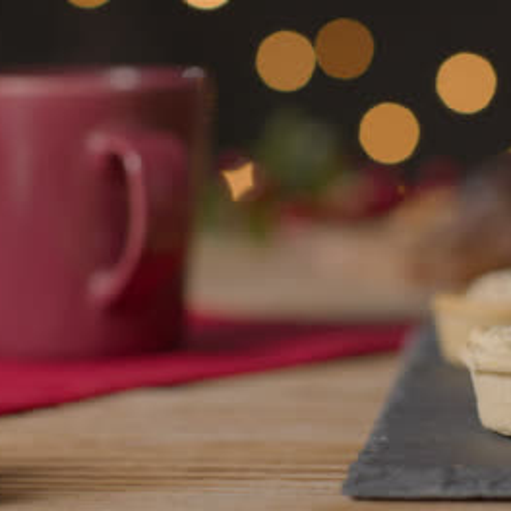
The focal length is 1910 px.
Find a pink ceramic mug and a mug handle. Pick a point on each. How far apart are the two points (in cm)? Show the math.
Pink ceramic mug: pixel (74, 204), depth ≈ 68.7 cm
Mug handle: pixel (146, 210), depth ≈ 67.3 cm
Offset in the image plane ≈ 2.7 cm
Depth offset = 68.7 − 67.3 = 1.4 cm
Straight-line distance = √(offset in the image plane² + depth offset²) = √(2.7² + 1.4²) = 3.0 cm
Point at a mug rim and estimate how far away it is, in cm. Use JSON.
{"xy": [70, 80], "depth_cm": 70.5}
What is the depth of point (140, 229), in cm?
67.4
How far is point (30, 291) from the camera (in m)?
0.691
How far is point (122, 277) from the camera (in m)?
0.683
